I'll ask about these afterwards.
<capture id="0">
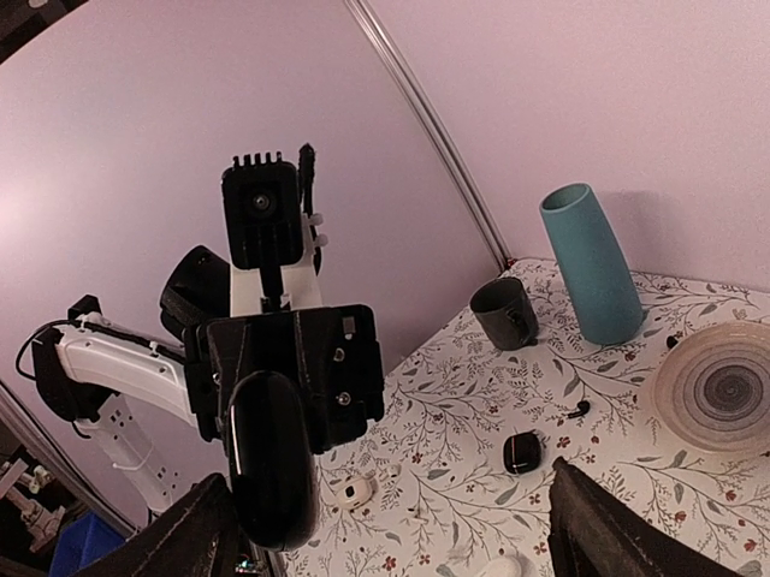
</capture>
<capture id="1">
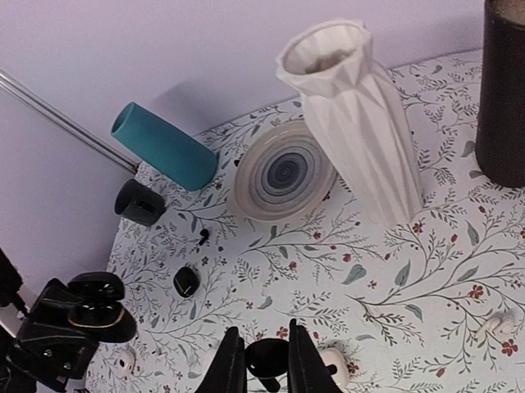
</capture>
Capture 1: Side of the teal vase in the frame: left.
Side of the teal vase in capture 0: right.
